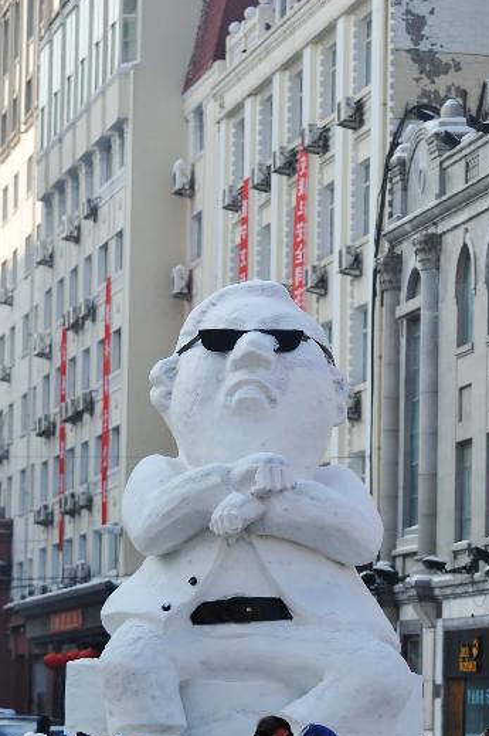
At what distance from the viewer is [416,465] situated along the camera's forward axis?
4673 cm

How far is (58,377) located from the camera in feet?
237

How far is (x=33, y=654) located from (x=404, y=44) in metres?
29.9

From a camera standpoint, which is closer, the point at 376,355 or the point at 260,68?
the point at 376,355

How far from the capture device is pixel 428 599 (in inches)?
1776

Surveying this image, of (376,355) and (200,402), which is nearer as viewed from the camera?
(200,402)

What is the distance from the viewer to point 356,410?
162 feet

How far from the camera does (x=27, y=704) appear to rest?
75022 millimetres

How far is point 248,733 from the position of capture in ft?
61.0

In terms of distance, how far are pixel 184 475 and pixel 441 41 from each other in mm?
31346

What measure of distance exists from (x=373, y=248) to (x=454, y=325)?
4.42 metres

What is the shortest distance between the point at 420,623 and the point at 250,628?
27.3 meters

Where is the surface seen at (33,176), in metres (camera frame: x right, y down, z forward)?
(-6.53, -5.92, 78.22)

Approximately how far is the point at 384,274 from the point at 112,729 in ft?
97.0

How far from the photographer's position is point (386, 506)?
47.4 meters

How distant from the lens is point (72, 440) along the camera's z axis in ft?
228

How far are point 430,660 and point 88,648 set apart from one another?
19.2 m

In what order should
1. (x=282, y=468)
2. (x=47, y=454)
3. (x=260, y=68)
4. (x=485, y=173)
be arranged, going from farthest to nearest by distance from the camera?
(x=47, y=454) → (x=260, y=68) → (x=485, y=173) → (x=282, y=468)

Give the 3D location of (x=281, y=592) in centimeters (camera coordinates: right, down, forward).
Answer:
(27, 165, 1869)

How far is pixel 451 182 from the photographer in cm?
4487

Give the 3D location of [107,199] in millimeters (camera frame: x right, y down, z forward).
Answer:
(-3653, -4481, 67169)

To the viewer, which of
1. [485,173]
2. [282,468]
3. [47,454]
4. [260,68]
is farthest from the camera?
[47,454]

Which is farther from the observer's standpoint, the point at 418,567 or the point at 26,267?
the point at 26,267
